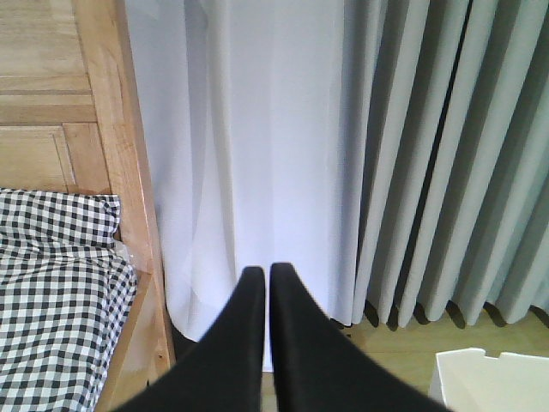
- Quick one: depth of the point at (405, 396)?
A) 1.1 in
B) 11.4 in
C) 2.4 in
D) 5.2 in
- C
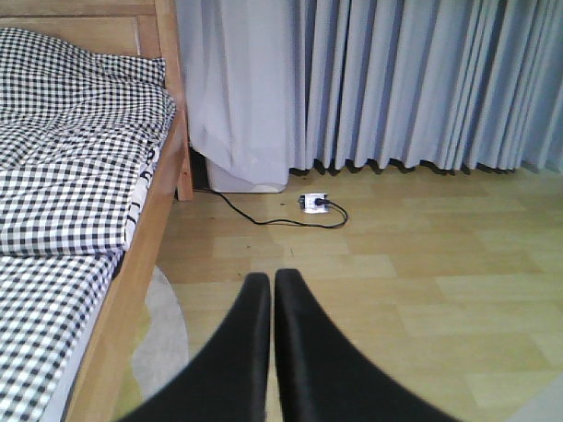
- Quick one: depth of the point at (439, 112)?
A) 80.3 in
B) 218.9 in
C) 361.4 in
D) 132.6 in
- A
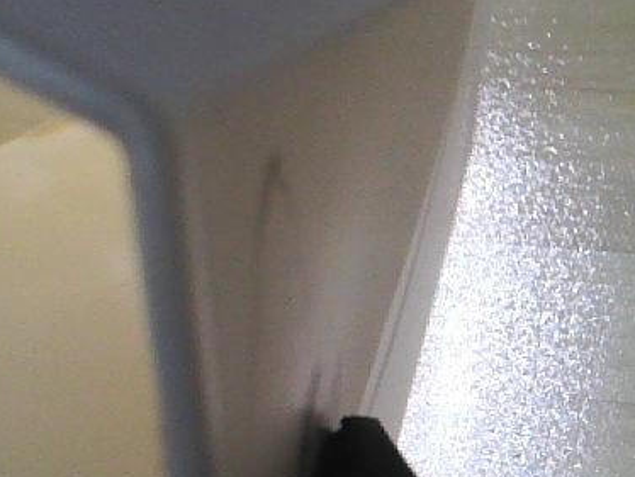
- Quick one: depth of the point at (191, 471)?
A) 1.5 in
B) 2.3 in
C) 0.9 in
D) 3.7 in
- D
